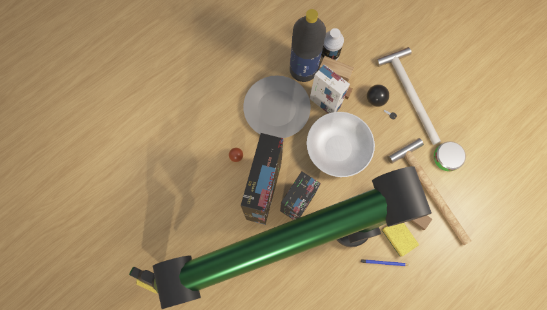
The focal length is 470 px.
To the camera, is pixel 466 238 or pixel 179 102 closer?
pixel 466 238

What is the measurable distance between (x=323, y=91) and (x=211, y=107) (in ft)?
1.15

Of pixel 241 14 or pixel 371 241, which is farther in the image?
pixel 241 14

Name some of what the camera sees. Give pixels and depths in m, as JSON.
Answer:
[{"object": "box", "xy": [328, 90], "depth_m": 1.288}, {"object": "ball", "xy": [378, 95], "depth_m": 1.378}, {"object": "can", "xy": [449, 156], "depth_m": 1.361}]

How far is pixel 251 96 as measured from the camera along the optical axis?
4.689 ft

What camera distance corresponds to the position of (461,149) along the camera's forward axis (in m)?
1.37

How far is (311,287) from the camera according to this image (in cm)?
129.8

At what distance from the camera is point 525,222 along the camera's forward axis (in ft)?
4.42

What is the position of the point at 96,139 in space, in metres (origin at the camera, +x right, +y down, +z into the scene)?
(-0.529, -0.045, 1.405)

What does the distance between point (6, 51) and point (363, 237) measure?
122.8 cm

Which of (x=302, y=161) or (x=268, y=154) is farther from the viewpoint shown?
(x=302, y=161)

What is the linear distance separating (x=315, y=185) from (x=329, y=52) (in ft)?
1.44

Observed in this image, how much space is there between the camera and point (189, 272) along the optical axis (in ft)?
3.07

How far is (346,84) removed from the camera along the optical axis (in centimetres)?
126.2

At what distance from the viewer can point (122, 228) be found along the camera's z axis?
4.388 feet

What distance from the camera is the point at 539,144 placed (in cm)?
140.8

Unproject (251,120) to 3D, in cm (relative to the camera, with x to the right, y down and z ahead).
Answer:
(-6.7, -10.3, 140.8)

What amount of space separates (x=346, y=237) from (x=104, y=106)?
82.0 centimetres
